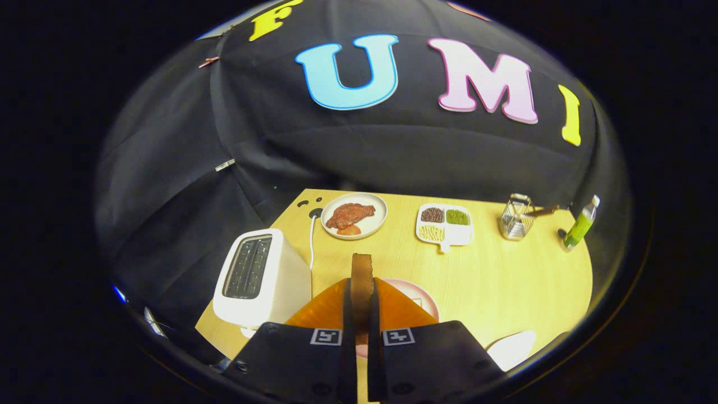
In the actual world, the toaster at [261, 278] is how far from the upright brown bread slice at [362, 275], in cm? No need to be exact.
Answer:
Close to 19 cm.
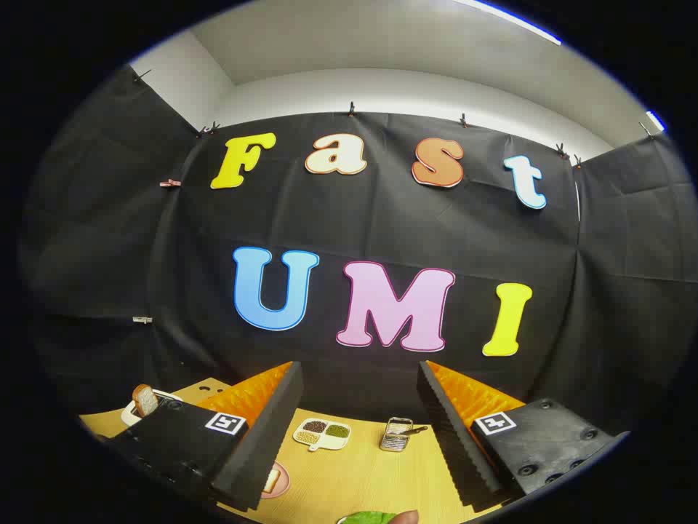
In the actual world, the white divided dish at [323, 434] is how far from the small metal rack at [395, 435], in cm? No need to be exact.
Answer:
Close to 21 cm.
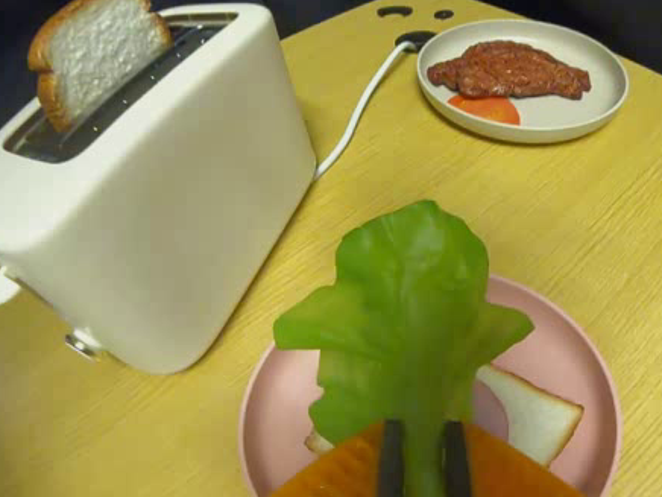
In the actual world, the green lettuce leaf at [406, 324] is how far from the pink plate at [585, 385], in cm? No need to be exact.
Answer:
Close to 13 cm.
